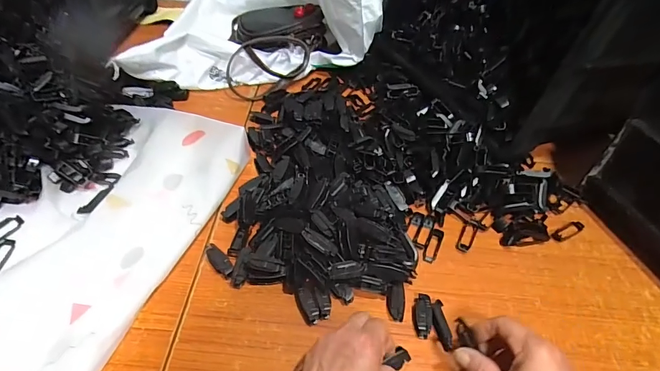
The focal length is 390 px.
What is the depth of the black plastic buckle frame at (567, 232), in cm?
55.6
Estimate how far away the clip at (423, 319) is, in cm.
45.2
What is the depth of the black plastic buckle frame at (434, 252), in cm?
52.6
